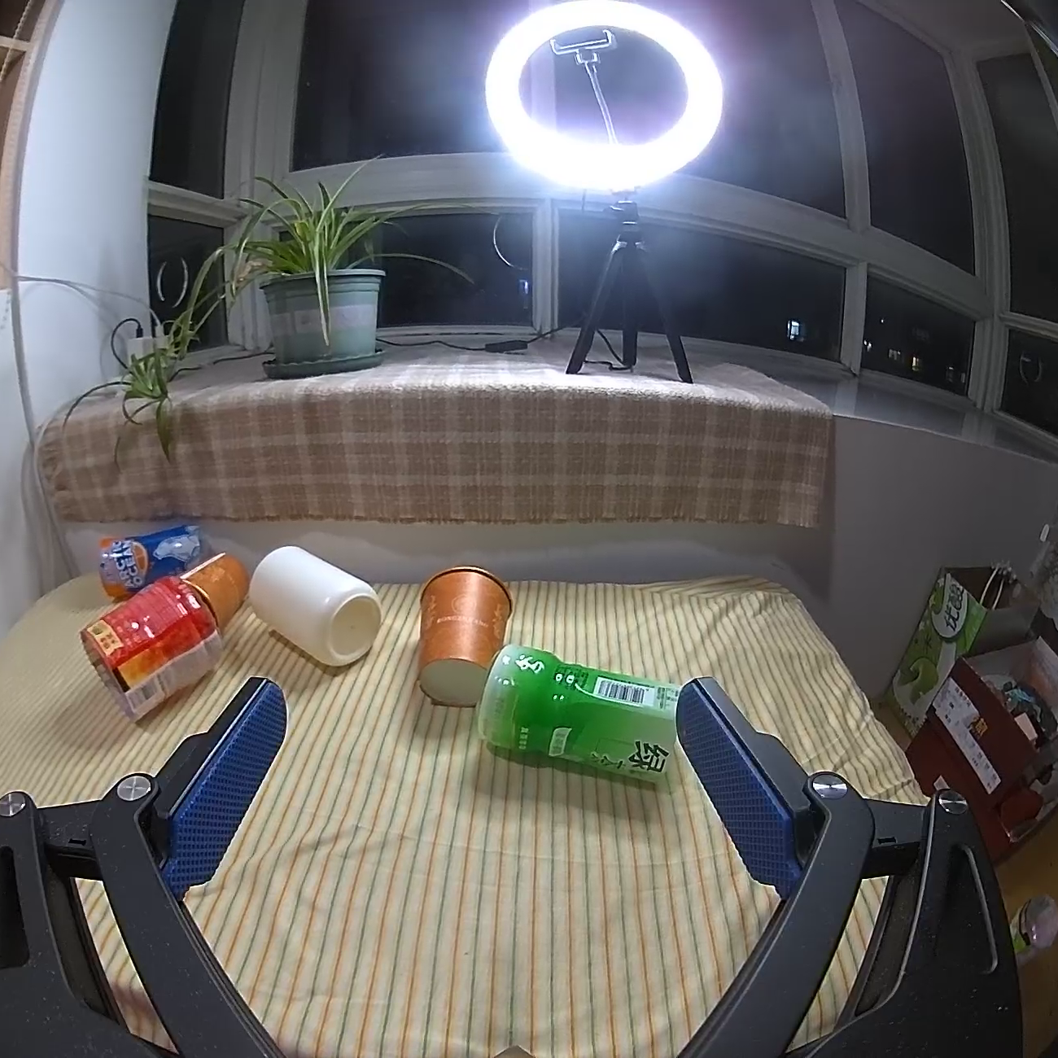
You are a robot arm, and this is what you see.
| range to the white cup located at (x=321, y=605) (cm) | 34.8 |
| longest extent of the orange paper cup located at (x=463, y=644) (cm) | 10.3 |
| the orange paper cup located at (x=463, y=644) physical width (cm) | 5.8 |
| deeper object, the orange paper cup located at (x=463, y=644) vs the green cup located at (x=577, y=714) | orange paper cup |
